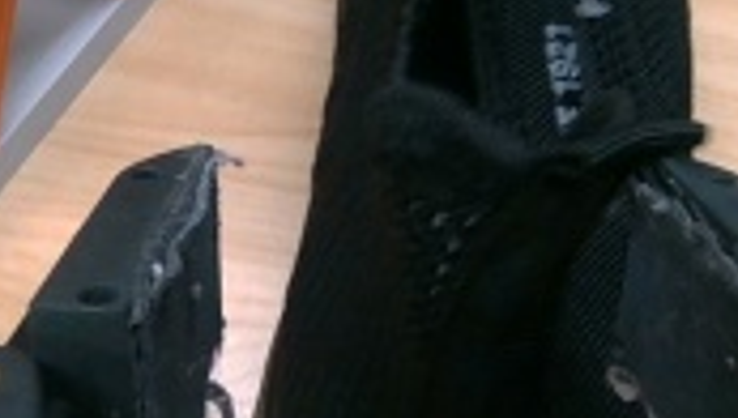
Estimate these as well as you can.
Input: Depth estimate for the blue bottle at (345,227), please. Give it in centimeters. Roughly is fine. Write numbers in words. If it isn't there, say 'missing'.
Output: missing
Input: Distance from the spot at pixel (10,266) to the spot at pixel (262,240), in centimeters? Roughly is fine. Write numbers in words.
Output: Six centimetres
